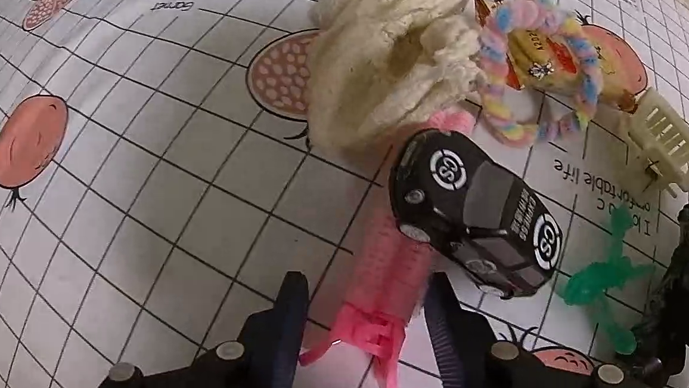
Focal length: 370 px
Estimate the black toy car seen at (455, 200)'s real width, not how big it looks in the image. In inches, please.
1.3in wide.

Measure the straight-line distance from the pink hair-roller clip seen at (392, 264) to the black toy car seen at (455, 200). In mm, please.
Roughly 30mm in a straight line.

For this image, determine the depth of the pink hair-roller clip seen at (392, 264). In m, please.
The camera is 0.114m from the pink hair-roller clip seen at (392, 264).

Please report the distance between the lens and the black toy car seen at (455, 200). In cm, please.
About 10.1cm.

